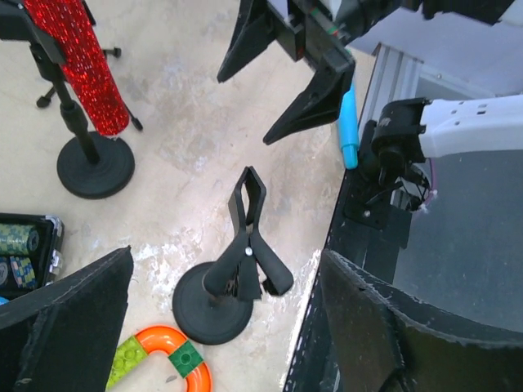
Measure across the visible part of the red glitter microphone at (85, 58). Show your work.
True size ~ 3.9 cm
Opposite edges: (63, 71), (102, 49)
Apparent size = sqrt((102 - 63)**2 + (71 - 49)**2) = 45 px
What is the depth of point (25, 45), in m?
0.59
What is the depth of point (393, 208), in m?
0.57
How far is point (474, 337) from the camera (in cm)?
6.1
